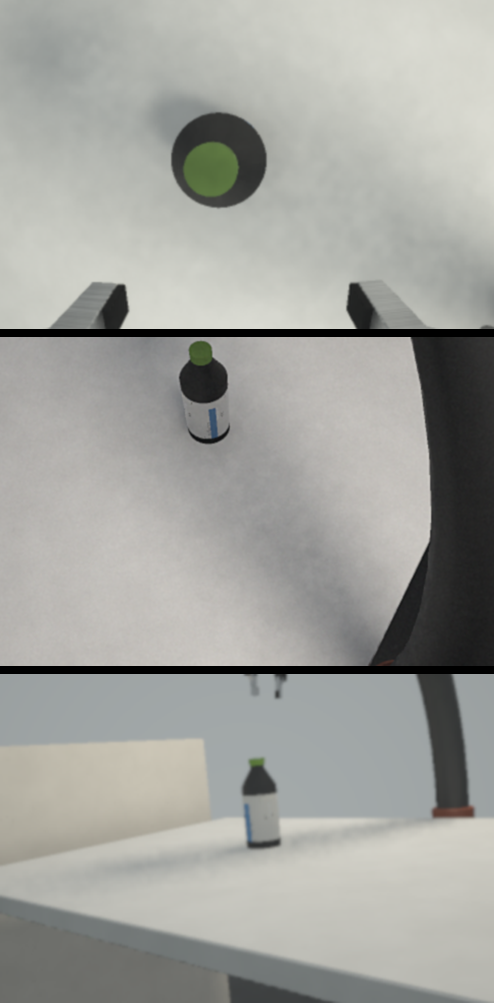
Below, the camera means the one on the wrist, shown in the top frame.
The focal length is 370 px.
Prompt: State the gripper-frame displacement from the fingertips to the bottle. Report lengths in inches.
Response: Left by 0.4 inches; up by 0.9 inches; forward by 4.4 inches.

